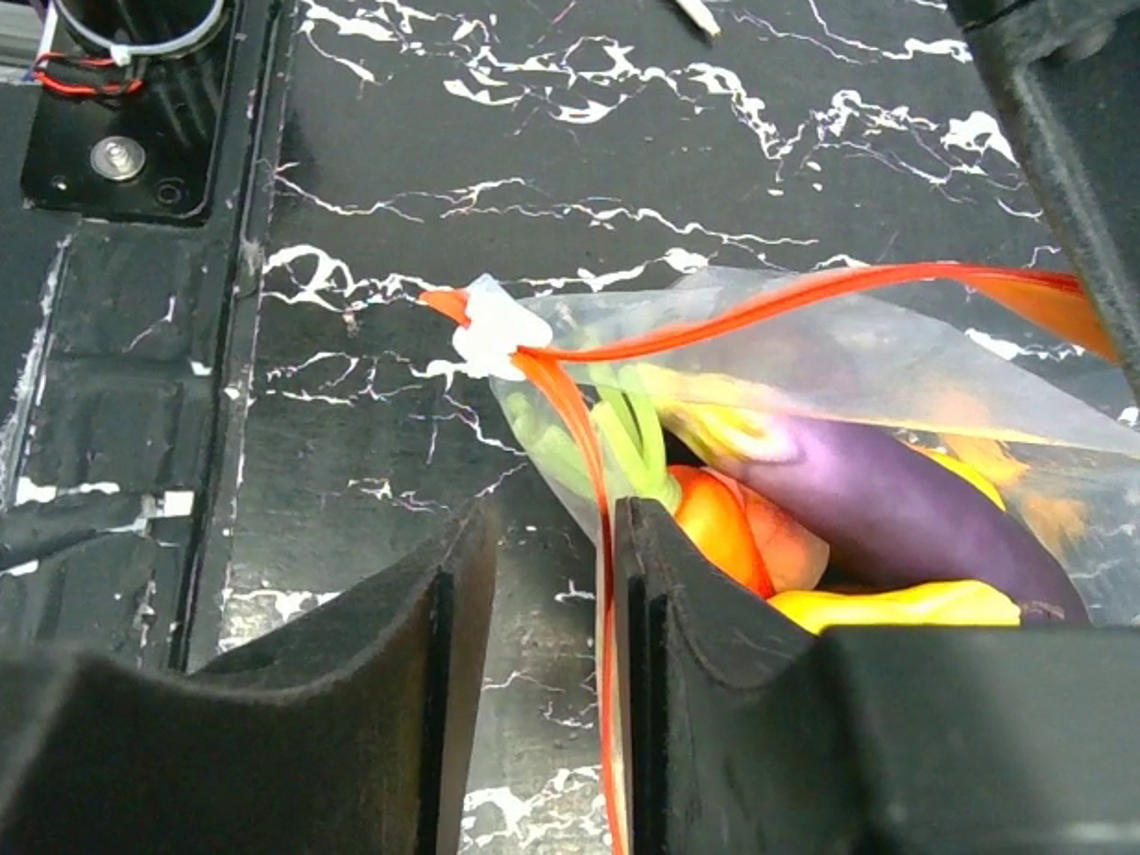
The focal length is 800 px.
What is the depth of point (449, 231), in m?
0.35
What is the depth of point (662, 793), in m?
0.09
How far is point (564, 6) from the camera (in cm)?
39.6
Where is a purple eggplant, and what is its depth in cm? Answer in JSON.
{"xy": [915, 530], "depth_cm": 23.6}
